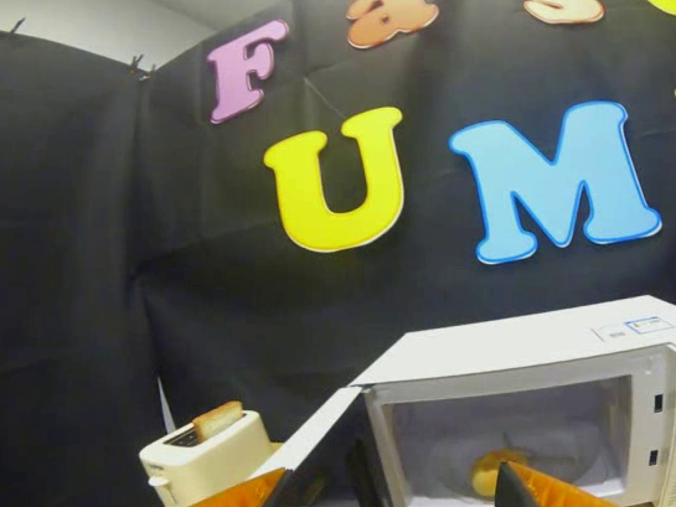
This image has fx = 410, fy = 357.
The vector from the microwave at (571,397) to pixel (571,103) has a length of 61.1cm.
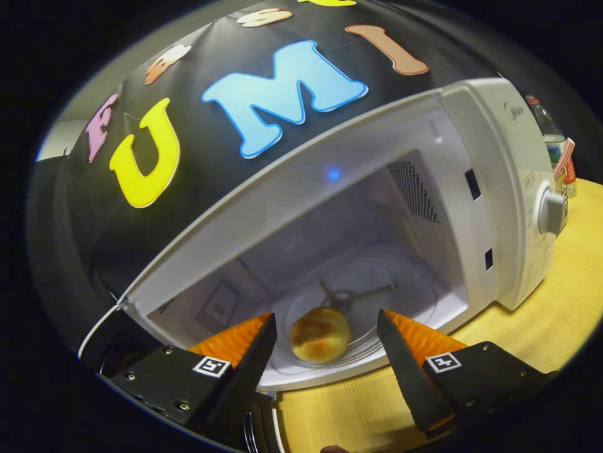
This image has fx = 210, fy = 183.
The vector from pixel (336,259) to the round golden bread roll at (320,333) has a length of 17.1cm.
